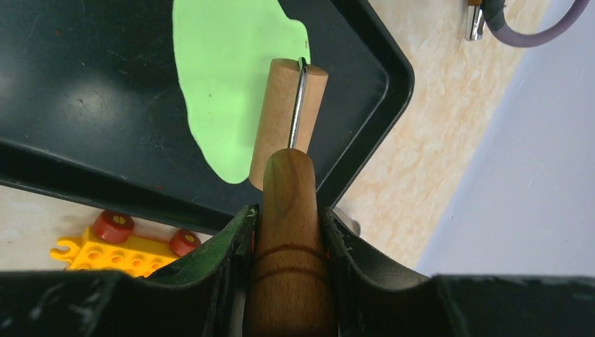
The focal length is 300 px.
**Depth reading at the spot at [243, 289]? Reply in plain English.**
I'd say 102 millimetres.

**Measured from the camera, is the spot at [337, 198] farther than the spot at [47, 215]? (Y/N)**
Y

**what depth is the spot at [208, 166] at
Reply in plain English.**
The spot at [208, 166] sits about 269 millimetres away.

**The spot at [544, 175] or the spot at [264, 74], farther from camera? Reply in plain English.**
The spot at [544, 175] lies farther out.

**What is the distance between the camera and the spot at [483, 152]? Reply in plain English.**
527 millimetres from the camera.

